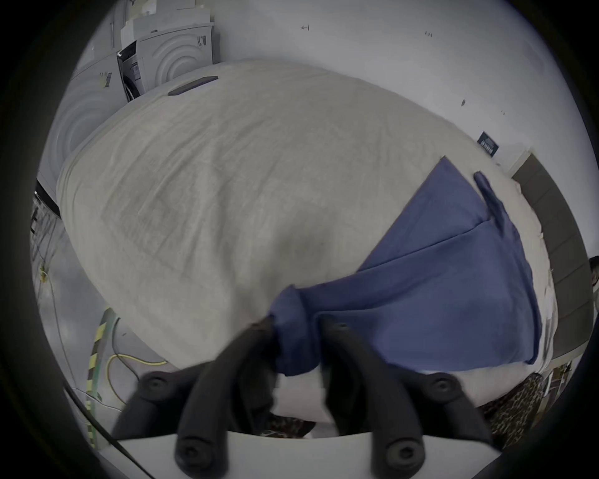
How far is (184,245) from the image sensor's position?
0.412 ft

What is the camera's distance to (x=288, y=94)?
294 mm

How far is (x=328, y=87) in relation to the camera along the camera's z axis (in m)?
0.357

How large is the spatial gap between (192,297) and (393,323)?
171 millimetres

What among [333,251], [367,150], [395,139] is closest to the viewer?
[333,251]

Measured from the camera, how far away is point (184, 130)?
0.203 m

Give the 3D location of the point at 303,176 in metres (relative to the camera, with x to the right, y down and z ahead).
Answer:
(0.004, -0.065, 0.174)

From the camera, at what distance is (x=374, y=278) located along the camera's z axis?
0.485 feet

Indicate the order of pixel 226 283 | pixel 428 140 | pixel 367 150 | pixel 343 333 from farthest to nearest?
pixel 428 140
pixel 367 150
pixel 226 283
pixel 343 333

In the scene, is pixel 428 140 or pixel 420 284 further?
pixel 428 140

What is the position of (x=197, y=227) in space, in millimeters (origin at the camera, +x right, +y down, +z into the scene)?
(-87, -11, 134)

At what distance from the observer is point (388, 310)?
5.59 inches

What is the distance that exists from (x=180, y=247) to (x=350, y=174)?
18.6 cm

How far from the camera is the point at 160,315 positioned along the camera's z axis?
0.100 m

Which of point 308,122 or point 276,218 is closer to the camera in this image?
point 276,218

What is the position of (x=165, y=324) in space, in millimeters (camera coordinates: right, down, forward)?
(-102, 64, 98)

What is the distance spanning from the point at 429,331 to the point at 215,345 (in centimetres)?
19.5

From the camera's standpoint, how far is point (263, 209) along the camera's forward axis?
5.90 inches

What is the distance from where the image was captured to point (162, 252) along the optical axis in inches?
4.72

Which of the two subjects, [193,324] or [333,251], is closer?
[193,324]

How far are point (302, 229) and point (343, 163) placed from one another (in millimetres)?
107

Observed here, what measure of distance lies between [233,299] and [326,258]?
0.249 ft

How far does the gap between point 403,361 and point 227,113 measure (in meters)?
0.410
